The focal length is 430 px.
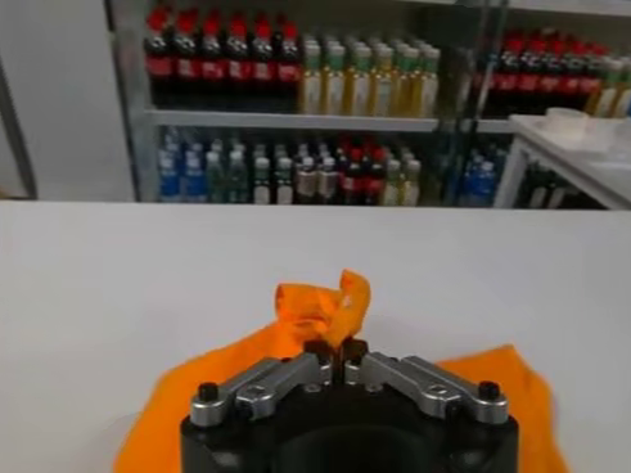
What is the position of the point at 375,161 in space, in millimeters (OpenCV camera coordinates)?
(193, -239, 1364)

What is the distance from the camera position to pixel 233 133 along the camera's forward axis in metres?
1.45

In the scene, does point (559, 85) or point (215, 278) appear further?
point (559, 85)

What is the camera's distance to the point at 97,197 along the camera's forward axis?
1885 millimetres

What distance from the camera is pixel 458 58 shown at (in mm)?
1214

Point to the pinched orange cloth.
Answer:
(321, 307)

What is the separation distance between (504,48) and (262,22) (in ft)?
2.40

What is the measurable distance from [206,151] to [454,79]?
2.613 feet

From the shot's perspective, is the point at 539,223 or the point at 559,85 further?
the point at 559,85

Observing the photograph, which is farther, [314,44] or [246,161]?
[246,161]

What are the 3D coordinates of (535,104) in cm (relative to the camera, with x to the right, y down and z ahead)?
(71.0, -42.4, 137.8)

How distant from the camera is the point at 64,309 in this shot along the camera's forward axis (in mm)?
415

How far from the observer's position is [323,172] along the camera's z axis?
1345 millimetres

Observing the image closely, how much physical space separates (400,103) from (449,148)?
20.3 cm

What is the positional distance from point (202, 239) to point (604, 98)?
1.45 m

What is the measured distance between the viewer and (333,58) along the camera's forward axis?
1.22m

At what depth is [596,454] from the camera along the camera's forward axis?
32.7 centimetres

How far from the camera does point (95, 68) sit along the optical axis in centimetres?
161.4
